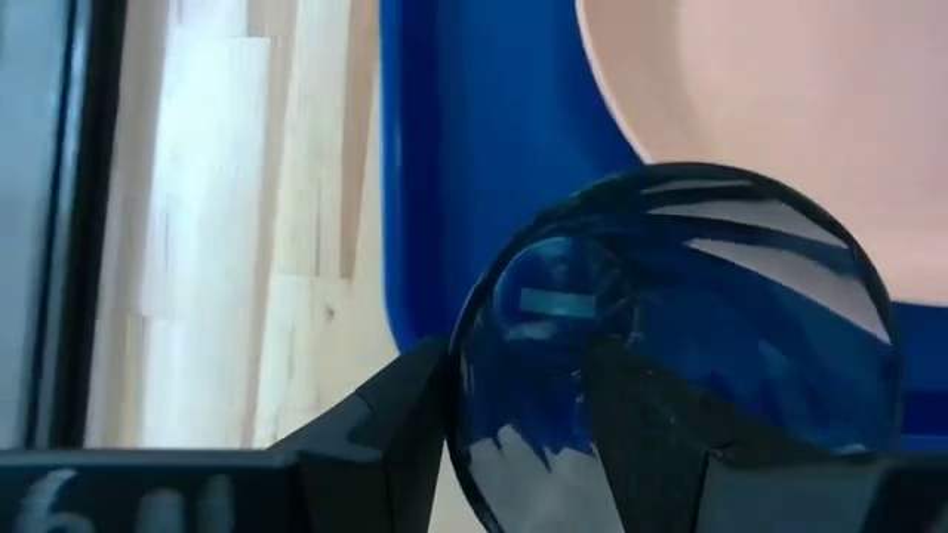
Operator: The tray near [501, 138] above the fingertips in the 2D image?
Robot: Yes.
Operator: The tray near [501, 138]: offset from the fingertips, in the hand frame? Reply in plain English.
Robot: From the current fingertip position, the tray near [501, 138] is reached by moving 0.0 inches left, 1.5 inches up and 4.7 inches forward.
